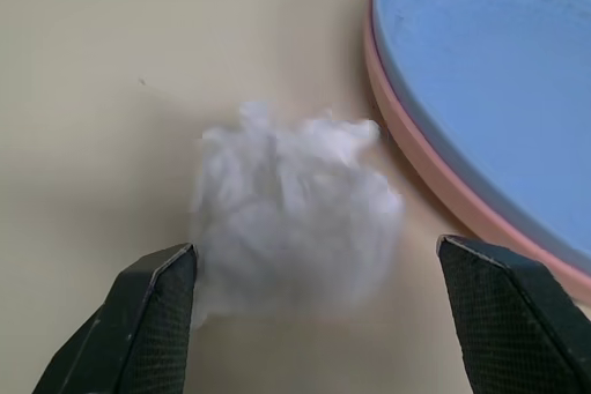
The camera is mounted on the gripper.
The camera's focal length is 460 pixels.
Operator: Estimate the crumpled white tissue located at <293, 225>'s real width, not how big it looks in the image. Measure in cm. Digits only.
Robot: 5.0
